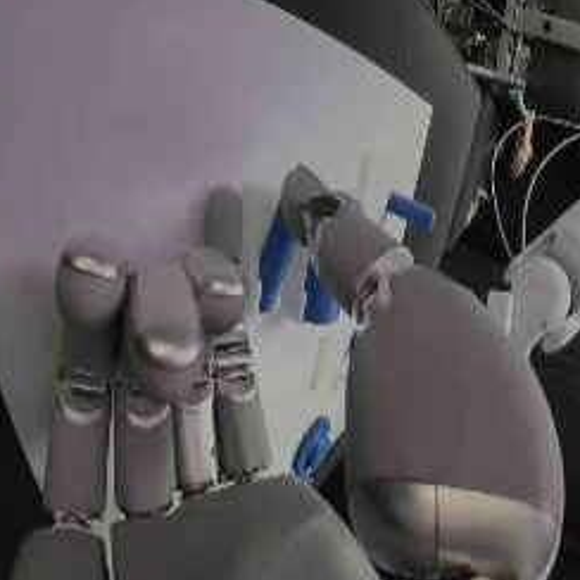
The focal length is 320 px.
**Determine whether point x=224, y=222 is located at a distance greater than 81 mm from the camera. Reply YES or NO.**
YES

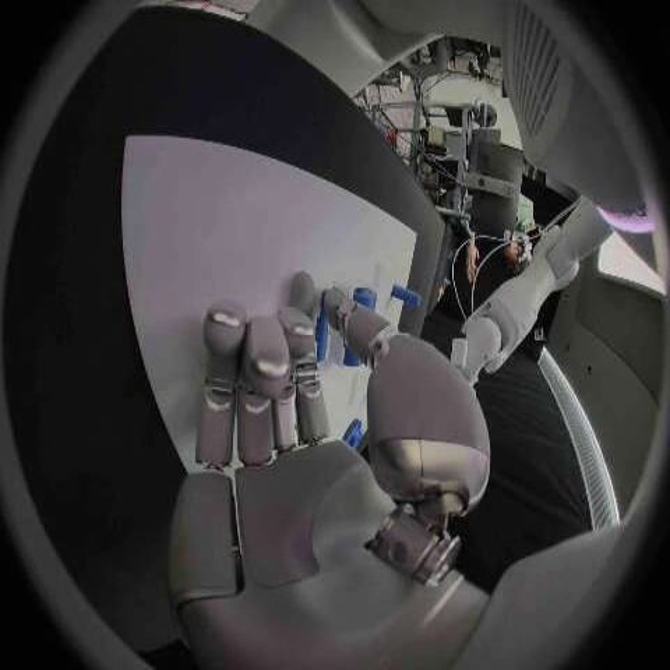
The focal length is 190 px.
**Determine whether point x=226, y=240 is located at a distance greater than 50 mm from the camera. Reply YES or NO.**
YES

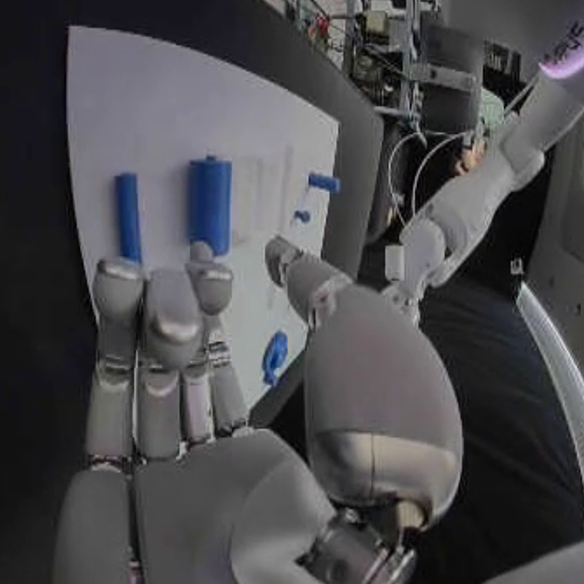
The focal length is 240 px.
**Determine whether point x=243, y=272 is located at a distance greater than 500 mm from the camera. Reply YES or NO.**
NO

